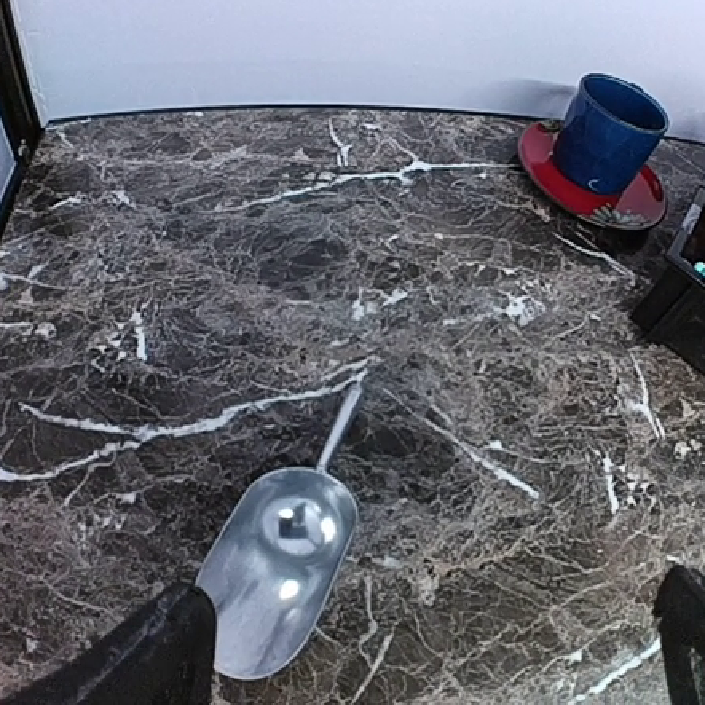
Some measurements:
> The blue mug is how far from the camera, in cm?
41.8
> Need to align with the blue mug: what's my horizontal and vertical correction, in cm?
right: 15.3; up: 7.1
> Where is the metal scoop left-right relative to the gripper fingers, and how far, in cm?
left: 6.9
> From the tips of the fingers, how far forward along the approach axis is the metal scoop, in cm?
8.9
